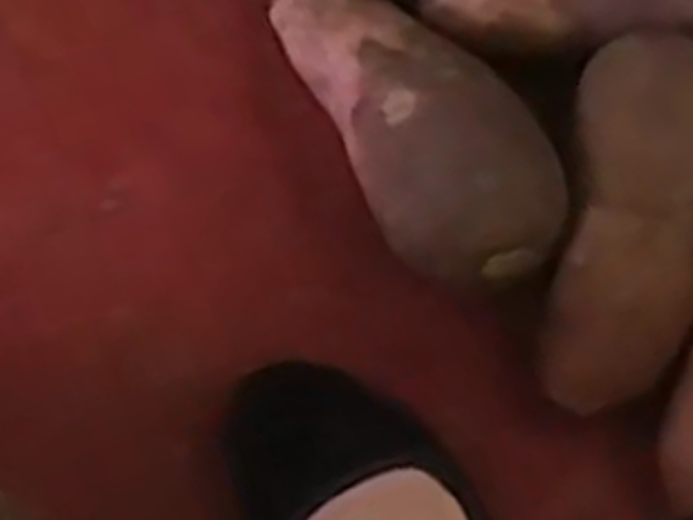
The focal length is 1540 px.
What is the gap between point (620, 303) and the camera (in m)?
0.657

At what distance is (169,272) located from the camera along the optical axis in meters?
0.737

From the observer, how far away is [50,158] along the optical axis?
0.756 m

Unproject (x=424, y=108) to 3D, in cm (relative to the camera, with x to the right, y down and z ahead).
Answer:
(3.4, -6.5, 66.7)

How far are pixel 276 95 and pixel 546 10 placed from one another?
0.137 m

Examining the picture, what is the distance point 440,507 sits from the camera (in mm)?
639

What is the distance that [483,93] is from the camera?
26.34 inches

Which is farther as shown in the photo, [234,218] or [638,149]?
[234,218]

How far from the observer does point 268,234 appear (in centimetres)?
73.7

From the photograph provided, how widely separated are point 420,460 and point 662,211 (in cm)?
15.1

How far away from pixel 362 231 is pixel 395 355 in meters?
0.061

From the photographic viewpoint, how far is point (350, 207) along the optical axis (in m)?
0.735

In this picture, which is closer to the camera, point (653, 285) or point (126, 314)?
point (653, 285)

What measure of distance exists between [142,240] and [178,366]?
2.48 inches

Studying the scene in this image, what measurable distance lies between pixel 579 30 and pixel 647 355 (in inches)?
6.26

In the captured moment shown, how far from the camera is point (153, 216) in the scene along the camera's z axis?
745 millimetres

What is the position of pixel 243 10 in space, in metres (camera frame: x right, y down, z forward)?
(-0.050, -0.122, 0.760)

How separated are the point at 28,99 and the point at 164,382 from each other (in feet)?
0.510

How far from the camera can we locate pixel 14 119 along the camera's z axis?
0.761 metres

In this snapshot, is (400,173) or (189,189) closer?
(400,173)

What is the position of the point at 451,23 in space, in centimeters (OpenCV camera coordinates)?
(5.0, -11.1, 72.6)
